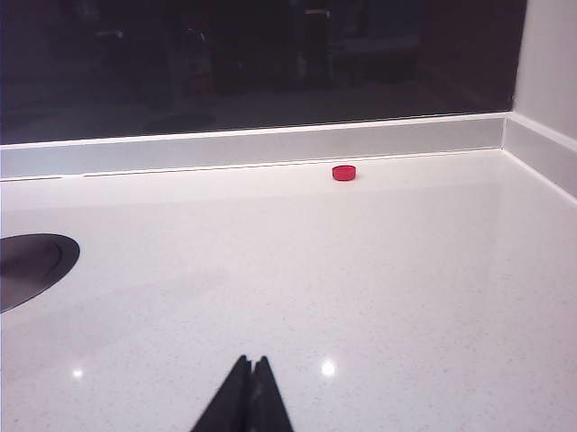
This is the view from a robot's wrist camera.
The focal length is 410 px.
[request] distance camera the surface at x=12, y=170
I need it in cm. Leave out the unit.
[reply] 66.1
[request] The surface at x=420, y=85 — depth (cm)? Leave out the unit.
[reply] 60.5
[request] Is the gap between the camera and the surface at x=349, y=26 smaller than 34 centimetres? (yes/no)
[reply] no
